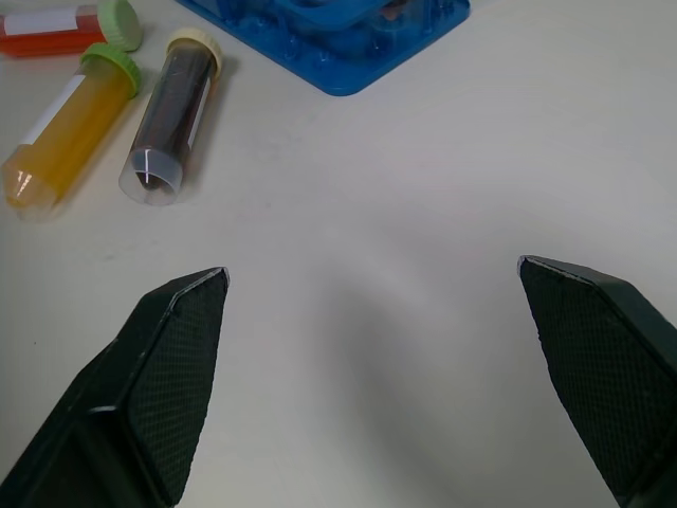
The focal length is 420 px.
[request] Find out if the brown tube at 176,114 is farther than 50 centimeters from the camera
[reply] no
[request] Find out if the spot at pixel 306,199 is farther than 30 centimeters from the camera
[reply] no
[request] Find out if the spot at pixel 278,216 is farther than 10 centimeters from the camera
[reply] yes
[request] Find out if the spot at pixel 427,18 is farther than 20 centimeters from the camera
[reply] yes
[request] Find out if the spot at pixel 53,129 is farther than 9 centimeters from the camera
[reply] yes
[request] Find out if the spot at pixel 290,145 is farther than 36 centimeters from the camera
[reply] no
